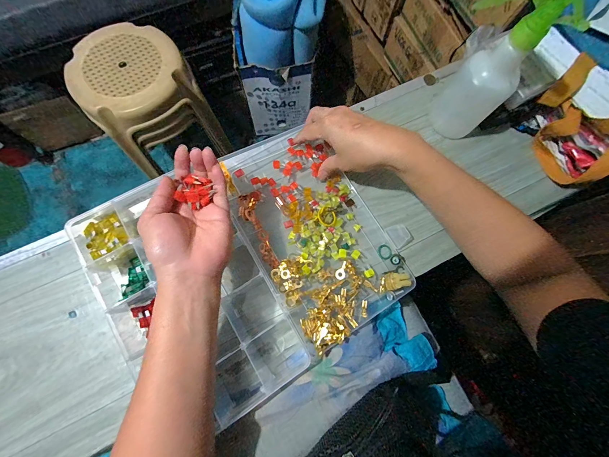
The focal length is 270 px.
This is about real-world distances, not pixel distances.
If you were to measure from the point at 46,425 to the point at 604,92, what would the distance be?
772mm

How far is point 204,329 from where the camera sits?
248mm

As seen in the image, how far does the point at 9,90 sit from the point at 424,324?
149.5 cm

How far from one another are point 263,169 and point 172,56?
650 millimetres

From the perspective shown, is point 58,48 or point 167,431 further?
point 58,48

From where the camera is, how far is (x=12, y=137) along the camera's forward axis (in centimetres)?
110.0

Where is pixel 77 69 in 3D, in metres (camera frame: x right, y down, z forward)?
(-0.625, -0.438, 0.752)

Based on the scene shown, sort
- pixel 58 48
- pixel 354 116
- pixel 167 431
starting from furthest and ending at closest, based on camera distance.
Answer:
pixel 58 48 → pixel 354 116 → pixel 167 431

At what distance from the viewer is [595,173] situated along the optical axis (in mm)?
379

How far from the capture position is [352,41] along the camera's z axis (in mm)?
1038

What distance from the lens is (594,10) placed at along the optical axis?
12.98 inches

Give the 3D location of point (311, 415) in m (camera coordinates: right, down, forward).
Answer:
(0.007, 0.211, 0.309)

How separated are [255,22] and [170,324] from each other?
850 mm

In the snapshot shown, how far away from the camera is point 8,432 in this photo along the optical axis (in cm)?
30.3

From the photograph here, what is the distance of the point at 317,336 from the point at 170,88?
0.795 m

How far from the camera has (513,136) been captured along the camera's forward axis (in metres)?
0.419

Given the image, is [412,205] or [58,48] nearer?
[412,205]

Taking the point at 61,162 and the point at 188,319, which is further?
the point at 61,162

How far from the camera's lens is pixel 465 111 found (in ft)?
1.214

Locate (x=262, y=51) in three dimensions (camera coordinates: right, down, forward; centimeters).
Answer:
(-12.8, -54.7, 84.6)

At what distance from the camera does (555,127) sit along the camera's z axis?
0.379m

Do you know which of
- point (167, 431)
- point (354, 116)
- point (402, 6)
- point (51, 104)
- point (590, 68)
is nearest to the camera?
point (167, 431)

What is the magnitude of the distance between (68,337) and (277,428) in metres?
0.274
